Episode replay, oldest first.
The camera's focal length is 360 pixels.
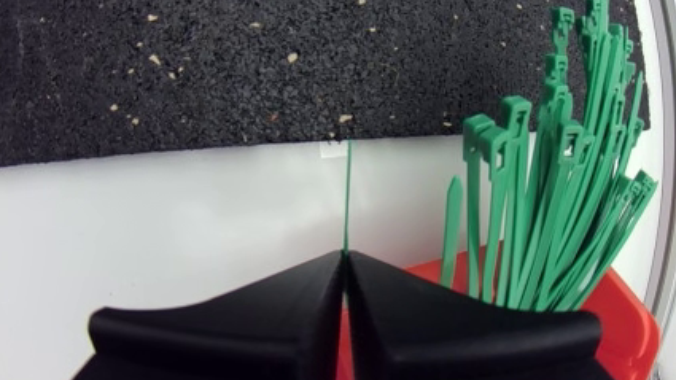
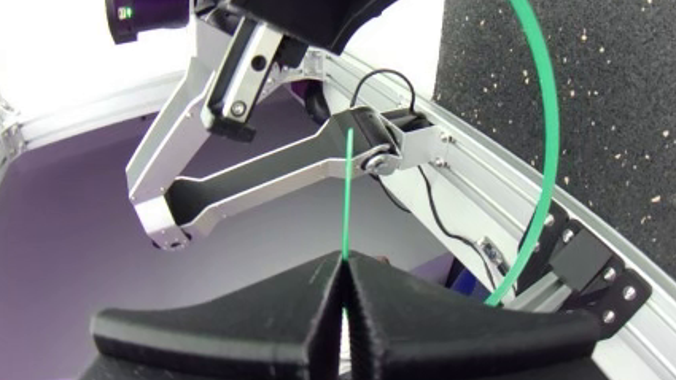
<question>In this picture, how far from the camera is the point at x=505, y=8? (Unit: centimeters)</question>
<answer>Somewhere near 32.4 cm.</answer>
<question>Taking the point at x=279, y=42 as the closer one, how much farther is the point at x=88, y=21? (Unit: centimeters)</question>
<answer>Roughly 38.6 cm.</answer>
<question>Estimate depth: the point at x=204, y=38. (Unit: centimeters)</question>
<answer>I'd say 19.0 cm.</answer>
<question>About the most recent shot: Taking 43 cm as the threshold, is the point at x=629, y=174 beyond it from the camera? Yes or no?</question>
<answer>No.</answer>
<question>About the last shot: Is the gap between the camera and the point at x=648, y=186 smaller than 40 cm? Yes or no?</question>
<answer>Yes.</answer>
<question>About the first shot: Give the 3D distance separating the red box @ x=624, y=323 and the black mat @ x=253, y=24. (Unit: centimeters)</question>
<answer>I get 23.0 cm.</answer>
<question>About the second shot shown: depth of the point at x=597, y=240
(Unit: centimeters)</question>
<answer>Close to 27.1 cm.</answer>
